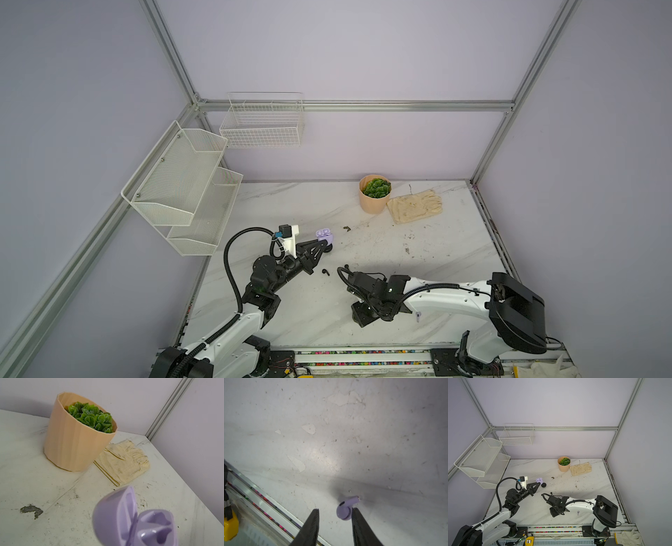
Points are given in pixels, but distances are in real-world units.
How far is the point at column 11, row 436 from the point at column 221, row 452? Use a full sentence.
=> In the real scene, the point at column 11, row 436 and the point at column 221, row 452 are separated by 0.684 m, point to point.
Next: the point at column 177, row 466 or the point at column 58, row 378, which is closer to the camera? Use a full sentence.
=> In this photo, of the point at column 177, row 466 and the point at column 58, row 378, the one closer to the camera is the point at column 58, row 378.
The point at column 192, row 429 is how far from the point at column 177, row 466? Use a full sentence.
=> The point at column 192, row 429 lies at a distance from the point at column 177, row 466 of about 0.172 m.
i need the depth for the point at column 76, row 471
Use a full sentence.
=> Relative to the camera, the point at column 76, row 471 sits at a depth of 0.479 m.
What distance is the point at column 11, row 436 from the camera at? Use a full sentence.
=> From the lens, the point at column 11, row 436 is about 0.464 m away.
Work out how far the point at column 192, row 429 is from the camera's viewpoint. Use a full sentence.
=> The camera sees the point at column 192, row 429 at a depth of 0.793 m.
